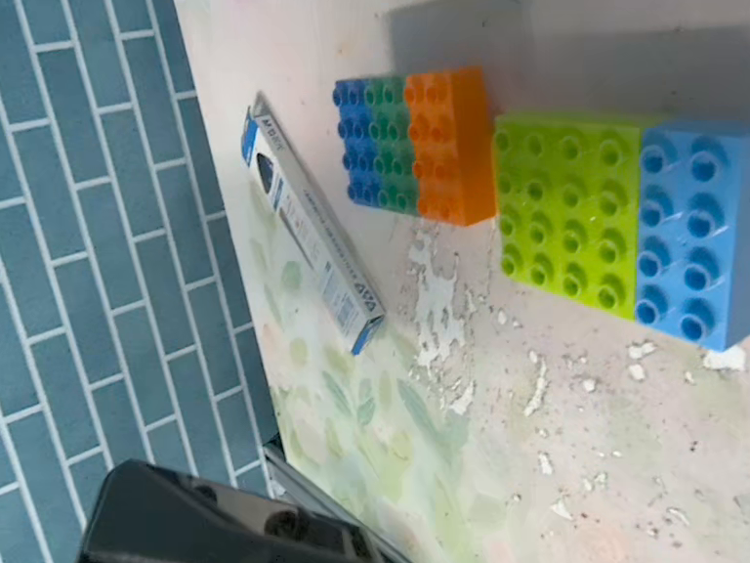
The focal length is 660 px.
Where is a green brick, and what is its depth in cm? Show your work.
Pixel: (564, 157)
Edges: (555, 292), (577, 116)
Apparent size = sqrt((577 - 555)^2 + (292 - 116)^2) = 177 px
Real size: about 6.4 cm
Depth = focal length * real size / apparent size = 660 * 6.4 / 177 = 23.9 cm
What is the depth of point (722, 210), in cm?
19.6
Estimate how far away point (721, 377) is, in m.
0.254
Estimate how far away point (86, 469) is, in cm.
70.1
